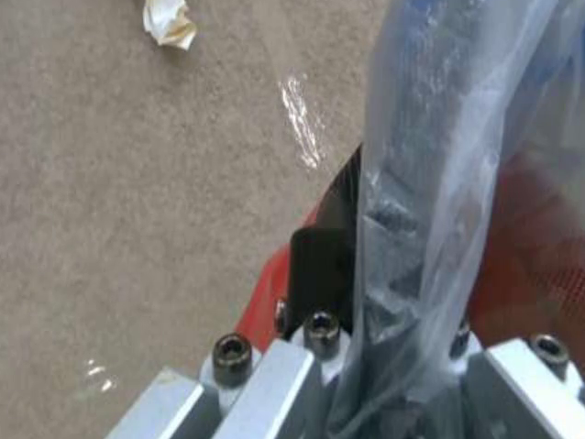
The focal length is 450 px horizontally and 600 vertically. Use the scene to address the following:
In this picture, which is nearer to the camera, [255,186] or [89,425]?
[89,425]

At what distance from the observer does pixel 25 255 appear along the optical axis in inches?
18.78

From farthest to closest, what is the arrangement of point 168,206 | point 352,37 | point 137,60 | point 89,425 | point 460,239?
point 352,37
point 137,60
point 168,206
point 89,425
point 460,239

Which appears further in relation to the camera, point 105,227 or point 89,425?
point 105,227

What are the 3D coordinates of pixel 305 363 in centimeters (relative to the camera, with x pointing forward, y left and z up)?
(8.4, -0.3, -2.0)

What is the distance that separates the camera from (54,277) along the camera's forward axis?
18.57 inches

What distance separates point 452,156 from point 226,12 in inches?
24.06

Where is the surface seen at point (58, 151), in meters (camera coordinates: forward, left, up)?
(0.529, 0.268, 0.058)

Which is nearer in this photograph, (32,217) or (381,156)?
(381,156)

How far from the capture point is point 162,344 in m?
0.455

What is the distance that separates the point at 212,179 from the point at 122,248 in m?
0.115

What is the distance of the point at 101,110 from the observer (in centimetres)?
55.8

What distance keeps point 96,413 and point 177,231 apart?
0.520ft

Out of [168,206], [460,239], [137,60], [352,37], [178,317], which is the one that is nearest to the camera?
[460,239]

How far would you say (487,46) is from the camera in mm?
85

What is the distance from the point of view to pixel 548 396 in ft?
0.234

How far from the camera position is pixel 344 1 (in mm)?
684

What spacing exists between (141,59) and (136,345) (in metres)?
0.291

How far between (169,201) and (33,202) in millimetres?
142

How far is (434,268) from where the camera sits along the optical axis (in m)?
0.088

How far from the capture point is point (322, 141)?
575 millimetres

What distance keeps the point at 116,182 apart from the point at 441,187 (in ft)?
1.608

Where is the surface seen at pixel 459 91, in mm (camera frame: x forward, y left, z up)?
(86, -33, 19)
